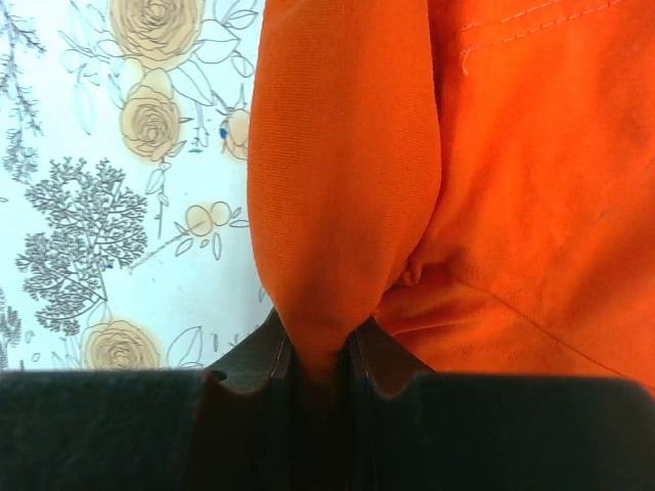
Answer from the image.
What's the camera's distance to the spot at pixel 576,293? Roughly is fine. 13 centimetres from the camera.
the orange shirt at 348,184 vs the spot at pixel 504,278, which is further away I'd go with the spot at pixel 504,278.
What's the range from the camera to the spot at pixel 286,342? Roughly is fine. Somewhere near 10 centimetres.
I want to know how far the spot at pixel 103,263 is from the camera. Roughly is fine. 17 centimetres.
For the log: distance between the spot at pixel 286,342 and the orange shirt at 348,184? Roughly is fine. The distance is about 4 centimetres.
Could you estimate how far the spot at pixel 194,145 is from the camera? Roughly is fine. Maybe 16 centimetres.
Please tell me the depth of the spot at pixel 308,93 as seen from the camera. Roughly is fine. Looks like 9 centimetres.
